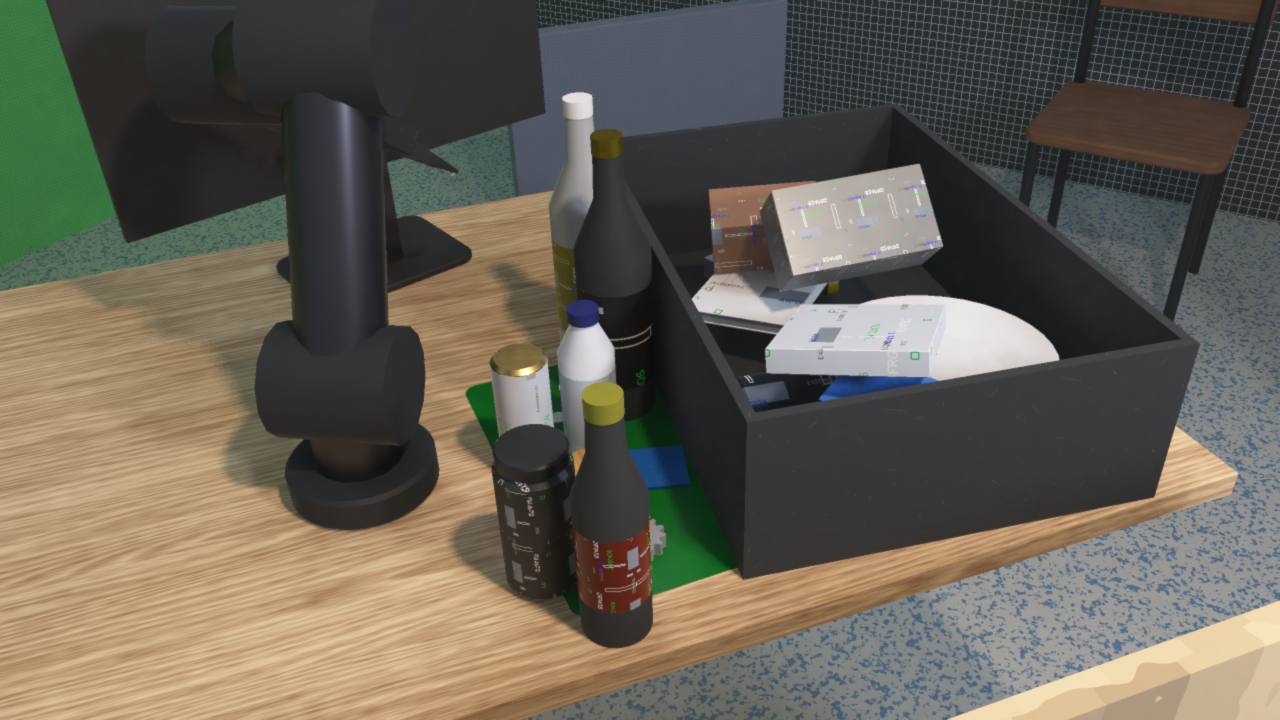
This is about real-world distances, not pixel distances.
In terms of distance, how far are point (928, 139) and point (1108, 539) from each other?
1.109 meters

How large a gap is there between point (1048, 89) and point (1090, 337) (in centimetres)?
251.3

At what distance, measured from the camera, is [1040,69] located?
3277 mm

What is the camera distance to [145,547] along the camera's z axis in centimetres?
99.8

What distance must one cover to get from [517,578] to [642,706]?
952mm

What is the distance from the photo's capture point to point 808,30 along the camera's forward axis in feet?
11.908

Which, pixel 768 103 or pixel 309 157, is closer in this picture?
pixel 309 157

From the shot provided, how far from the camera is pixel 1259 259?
2945mm

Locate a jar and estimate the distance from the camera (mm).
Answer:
(535, 509), 863 mm

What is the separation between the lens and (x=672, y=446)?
3.572ft

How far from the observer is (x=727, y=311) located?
3.886ft

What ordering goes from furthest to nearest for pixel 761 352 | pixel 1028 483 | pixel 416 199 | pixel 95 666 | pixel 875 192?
pixel 416 199
pixel 761 352
pixel 875 192
pixel 1028 483
pixel 95 666

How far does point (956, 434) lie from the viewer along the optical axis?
90.4 cm

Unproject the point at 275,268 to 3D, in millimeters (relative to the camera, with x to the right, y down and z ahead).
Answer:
(-485, -122, 1444)

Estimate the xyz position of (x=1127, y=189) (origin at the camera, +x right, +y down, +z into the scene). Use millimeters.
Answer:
(1486, -520, 3307)

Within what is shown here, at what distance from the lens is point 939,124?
3537 millimetres

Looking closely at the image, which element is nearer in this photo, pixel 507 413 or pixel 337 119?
pixel 337 119

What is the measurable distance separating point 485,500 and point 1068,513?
54.1 centimetres
